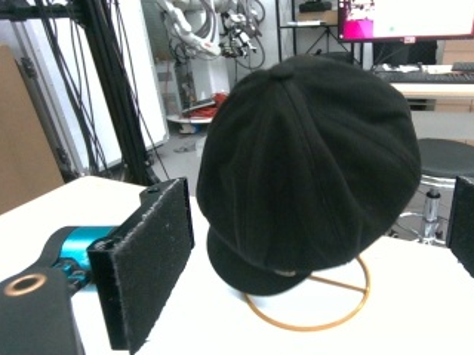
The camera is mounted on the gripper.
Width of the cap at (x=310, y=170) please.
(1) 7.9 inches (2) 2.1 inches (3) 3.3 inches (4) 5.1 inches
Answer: 1
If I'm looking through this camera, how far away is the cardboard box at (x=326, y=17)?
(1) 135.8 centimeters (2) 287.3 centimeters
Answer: 2
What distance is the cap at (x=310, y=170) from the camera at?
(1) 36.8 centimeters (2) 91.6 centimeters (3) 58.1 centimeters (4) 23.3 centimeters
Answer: 4
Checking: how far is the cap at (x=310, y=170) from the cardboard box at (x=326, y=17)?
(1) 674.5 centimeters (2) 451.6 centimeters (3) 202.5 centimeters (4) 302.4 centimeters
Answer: 4
